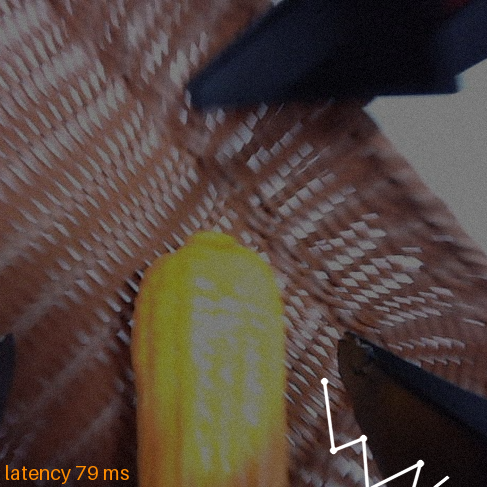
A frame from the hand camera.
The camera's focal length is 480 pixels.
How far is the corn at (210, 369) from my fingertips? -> approximately 1.4 centimeters
